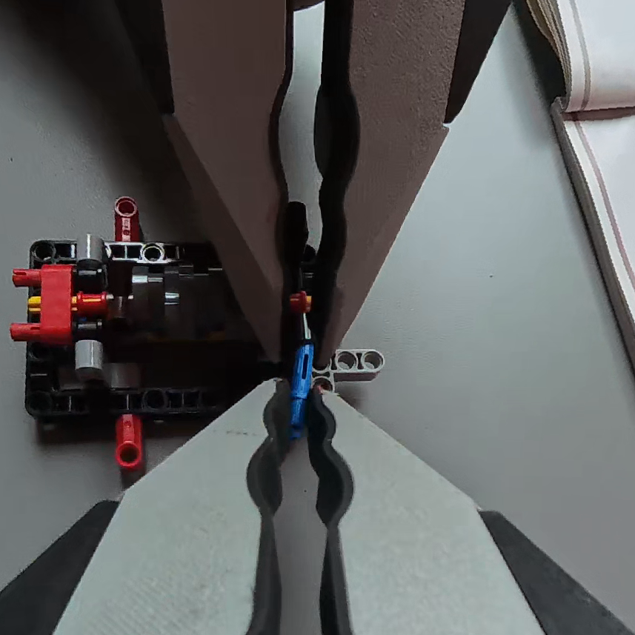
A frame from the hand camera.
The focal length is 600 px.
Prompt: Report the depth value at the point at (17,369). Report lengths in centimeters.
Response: ~18.0 cm.

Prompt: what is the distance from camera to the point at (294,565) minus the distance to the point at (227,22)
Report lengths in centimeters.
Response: ~3.0 cm.

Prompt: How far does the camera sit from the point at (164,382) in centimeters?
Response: ~17.9 cm.

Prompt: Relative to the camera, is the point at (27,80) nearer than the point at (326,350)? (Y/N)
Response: N.

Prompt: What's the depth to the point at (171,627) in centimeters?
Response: ~6.8 cm.

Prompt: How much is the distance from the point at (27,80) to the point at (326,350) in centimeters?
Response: ~15.1 cm.

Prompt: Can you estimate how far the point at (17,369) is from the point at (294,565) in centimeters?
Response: ~10.3 cm.

